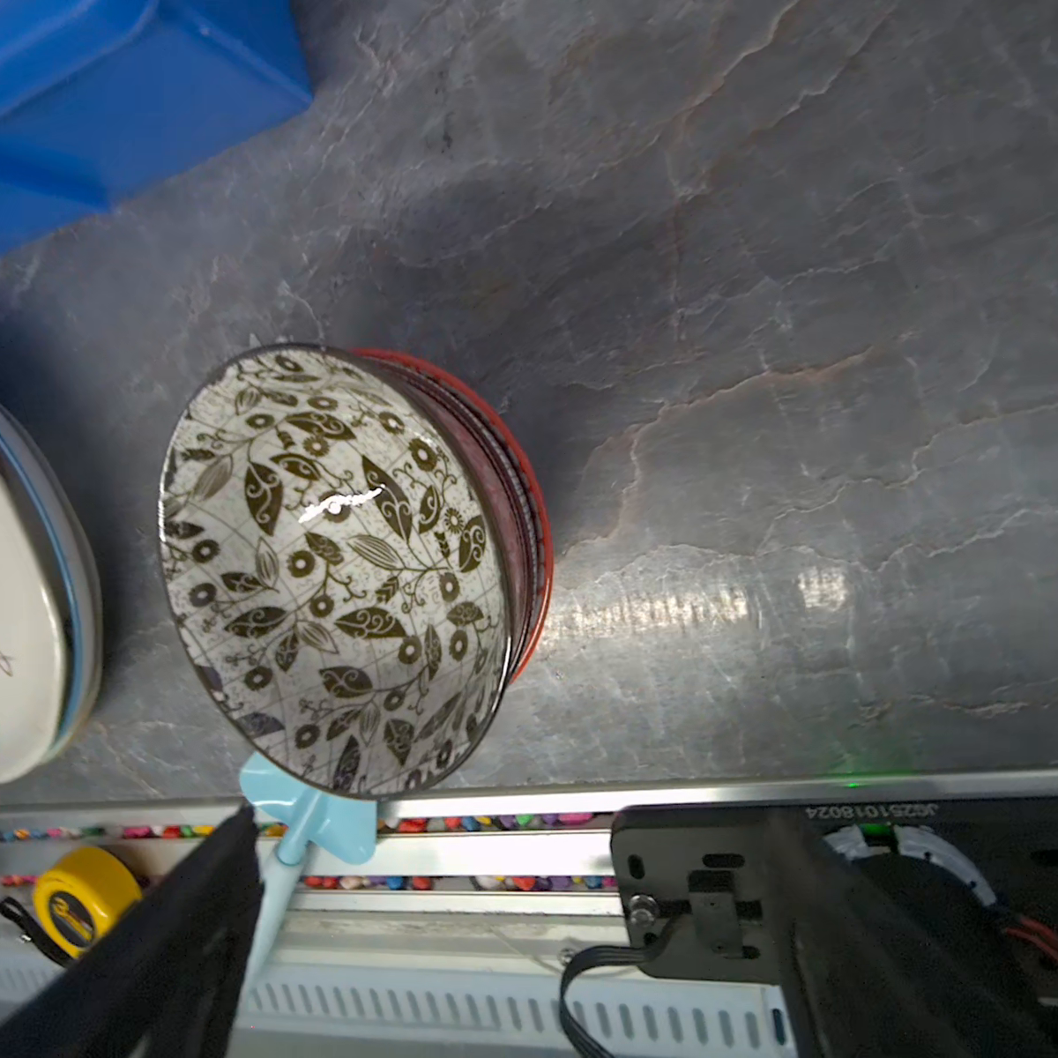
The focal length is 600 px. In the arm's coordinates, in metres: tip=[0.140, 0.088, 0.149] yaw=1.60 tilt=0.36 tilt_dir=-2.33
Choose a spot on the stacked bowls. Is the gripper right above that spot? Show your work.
Stacked bowls: at (332, 567)
Spot straight below the gripper: (598, 567)
Gap right in the picture ≈ -0.088 m
Gap up in the picture ≈ 0.007 m
Picture right, in the arm's axes = (cos(yaw), sin(yaw)) = (cos(1.60), sin(1.60)) = (-0.029, 1.000)
Picture up, in the arm's axes = (-sin(yaw), cos(yaw)) = (-1.000, -0.029)
Move = gap right × picture right + gap up × picture up = -0.088 × (-0.029, 1.000) + 0.007 × (-1.000, -0.029) = (-0.004, -0.088) m
Target = tip + move = (0.140, 0.088) + (-0.004, -0.088) = (0.136, 0.000) m
Distance to move = √((-0.004)² + (-0.088)²) = 0.088 m
Lined up (within 0.02 m)? 0.088 ≥ 0.02, so no
